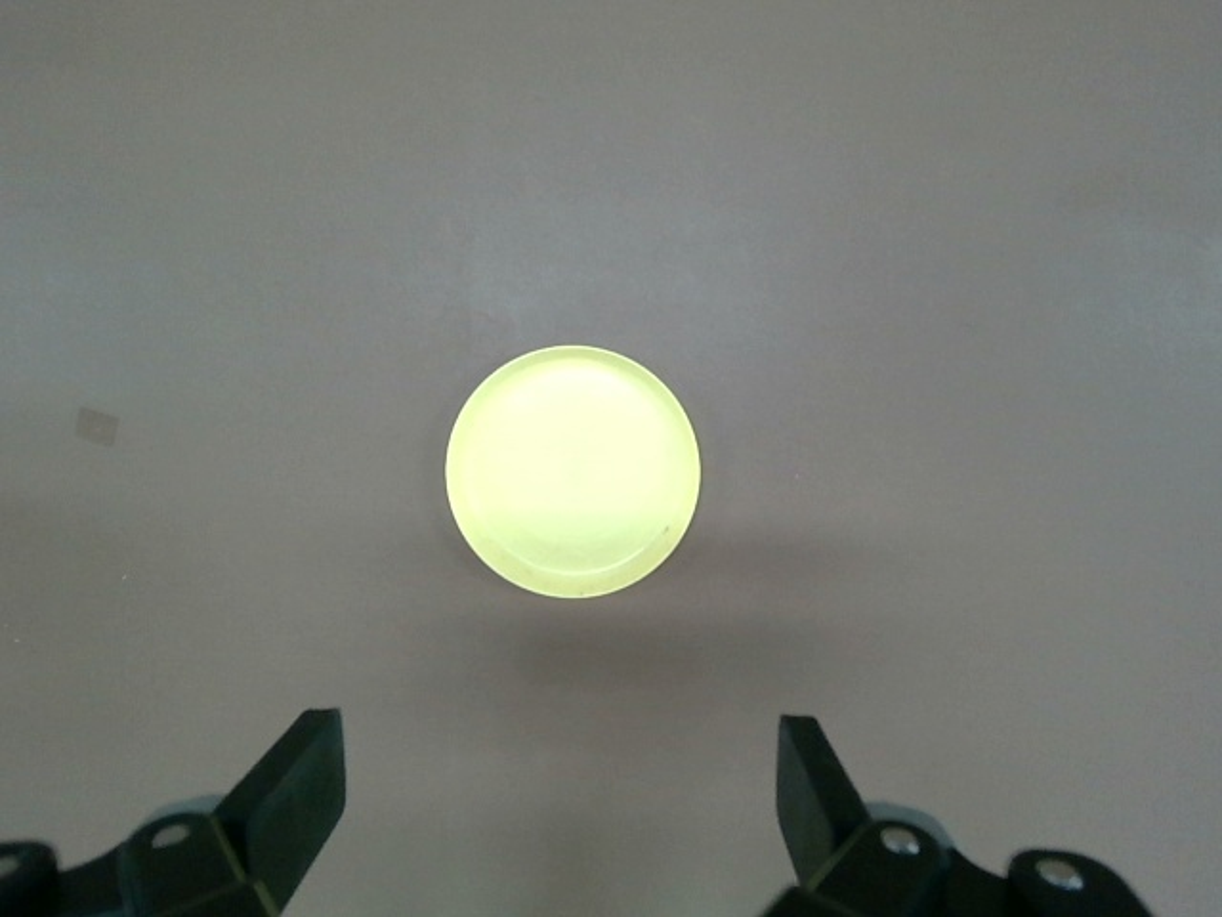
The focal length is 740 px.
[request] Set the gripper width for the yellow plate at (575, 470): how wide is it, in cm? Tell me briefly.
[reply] From the image, the width of the yellow plate at (575, 470) is estimated at 18.7 cm.
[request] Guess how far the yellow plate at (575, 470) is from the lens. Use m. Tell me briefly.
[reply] The yellow plate at (575, 470) sits 0.556 m from the camera.
